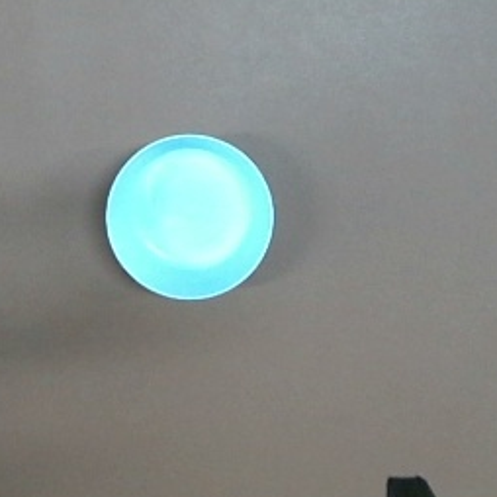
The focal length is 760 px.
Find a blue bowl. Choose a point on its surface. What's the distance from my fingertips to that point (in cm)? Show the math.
Where the fingertips would meet: pixel (164, 492), depth ≈ 16.4 cm
Blue bowl: pixel (192, 220), depth ≈ 58.7 cm
Forward = object depth − fingertip depth = 58.7 − 16.4 = 42.3 cm
Right of the fingertips ≈ -0.6 cm
Down from the fingertips ≈ -5.7 cm
Total distance = √(forward² + right² + down²) = √(42.3² + (-0.6)² + (-5.7)²) = 42.7 cm
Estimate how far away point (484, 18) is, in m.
0.567
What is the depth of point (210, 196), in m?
0.584
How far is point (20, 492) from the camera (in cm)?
62.3
